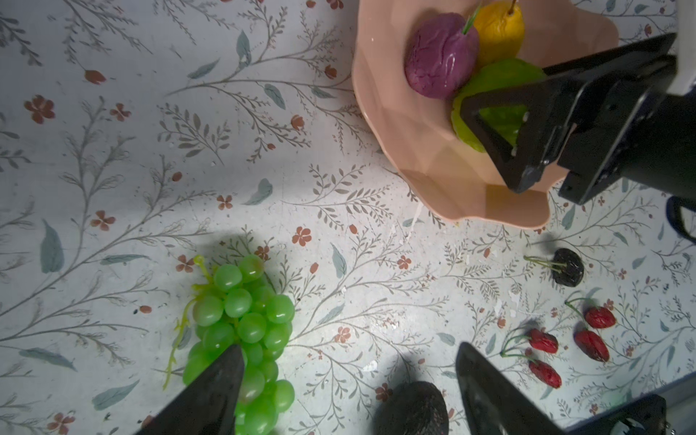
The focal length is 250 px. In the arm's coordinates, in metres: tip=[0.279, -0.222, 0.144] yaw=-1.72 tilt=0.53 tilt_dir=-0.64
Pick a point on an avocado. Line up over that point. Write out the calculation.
Avocado: at (412, 407)
Going straight down, the gripper lands at: (306, 277)
Offset right in the picture ≈ 0.089 m
Offset up in the picture ≈ -0.106 m
Picture right, in the arm's axes = (cos(yaw), sin(yaw)) = (cos(-1.72), sin(-1.72)) = (-0.149, -0.989)
Picture up, in the arm's axes = (-sin(yaw), cos(yaw)) = (0.989, -0.149)
Move = offset right * picture right + offset up * picture up = 0.089 * (-0.149, -0.989) + (-0.106) * (0.989, -0.149) = (-0.118, -0.072) m
Goal = tip + move = (0.279, -0.222) + (-0.118, -0.072) = (0.161, -0.294) m
Distance to move = sqrt((-0.118)^2 + (-0.072)^2) = 0.138 m
Lined up before moving (within 0.02 m)? 0.138 >= 0.02, so no
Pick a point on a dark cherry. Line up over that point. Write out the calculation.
Dark cherry: at (568, 267)
Going straight down, the gripper lands at: (306, 277)
Offset right in the picture ≈ 0.279 m
Offset up in the picture ≈ -0.001 m
Picture right, in the arm's axes = (cos(yaw), sin(yaw)) = (cos(-1.72), sin(-1.72)) = (-0.149, -0.989)
Picture up, in the arm's axes = (-sin(yaw), cos(yaw)) = (0.989, -0.149)
Move = offset right * picture right + offset up * picture up = 0.279 * (-0.149, -0.989) + (-0.001) * (0.989, -0.149) = (-0.043, -0.276) m
Goal = tip + move = (0.279, -0.222) + (-0.043, -0.276) = (0.236, -0.498) m
Distance to move = sqrt((-0.043)^2 + (-0.276)^2) = 0.279 m
Lined up before moving (within 0.02 m)? 0.279 >= 0.02, so no
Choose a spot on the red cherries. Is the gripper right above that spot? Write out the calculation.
Red cherries: at (595, 344)
Going straight down, the gripper lands at: (306, 277)
Offset right in the picture ≈ 0.342 m
Offset up in the picture ≈ -0.093 m
Picture right, in the arm's axes = (cos(yaw), sin(yaw)) = (cos(-1.72), sin(-1.72)) = (-0.149, -0.989)
Picture up, in the arm's axes = (-sin(yaw), cos(yaw)) = (0.989, -0.149)
Move = offset right * picture right + offset up * picture up = 0.342 * (-0.149, -0.989) + (-0.093) * (0.989, -0.149) = (-0.143, -0.324) m
Goal = tip + move = (0.279, -0.222) + (-0.143, -0.324) = (0.136, -0.546) m
Distance to move = sqrt((-0.143)^2 + (-0.324)^2) = 0.354 m
Lined up (within 0.02 m)? 0.354 >= 0.02, so no
